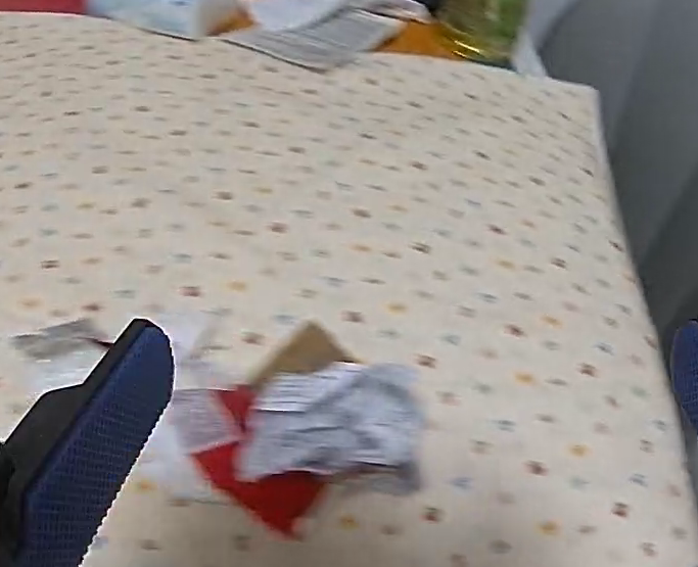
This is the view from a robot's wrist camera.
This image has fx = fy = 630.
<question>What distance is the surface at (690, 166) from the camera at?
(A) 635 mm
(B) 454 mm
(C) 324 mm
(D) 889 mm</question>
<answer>A</answer>
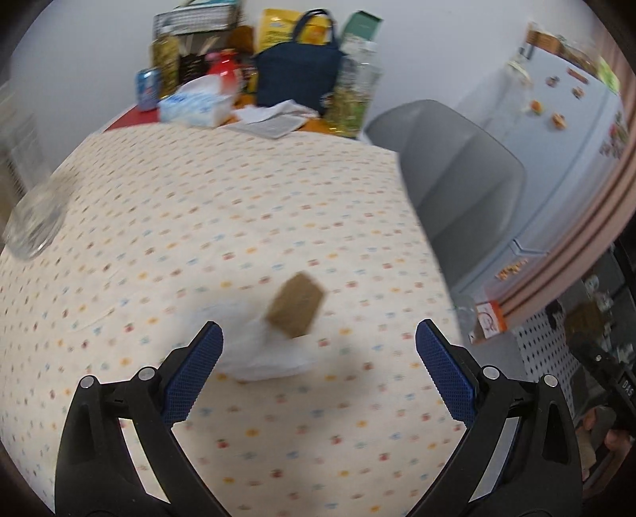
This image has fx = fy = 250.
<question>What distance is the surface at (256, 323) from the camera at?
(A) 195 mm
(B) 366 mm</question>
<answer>A</answer>
